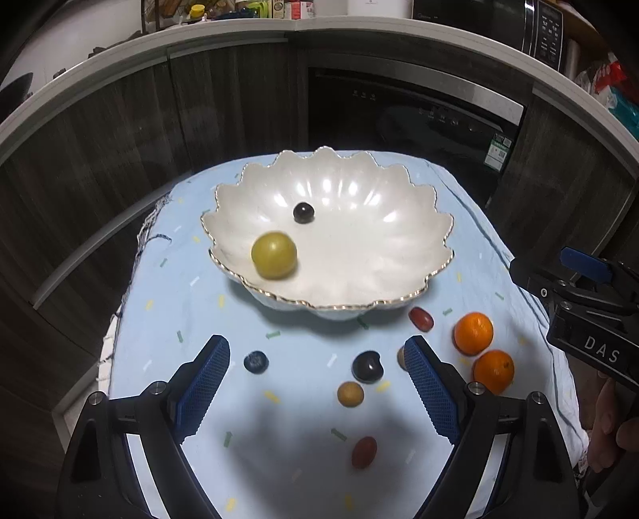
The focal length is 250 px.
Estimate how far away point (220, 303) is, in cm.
25.3
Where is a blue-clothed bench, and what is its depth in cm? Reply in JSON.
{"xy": [303, 430], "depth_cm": 17.6}
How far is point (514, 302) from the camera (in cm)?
24.4
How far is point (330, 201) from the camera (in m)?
0.352
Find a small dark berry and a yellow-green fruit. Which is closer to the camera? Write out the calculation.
Small dark berry: pixel (303, 212), depth ≈ 31.4 cm
Yellow-green fruit: pixel (274, 255), depth ≈ 24.5 cm
Comparison: 24.5 < 31.4
Answer: yellow-green fruit
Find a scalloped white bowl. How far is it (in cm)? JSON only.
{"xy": [399, 255], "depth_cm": 28.6}
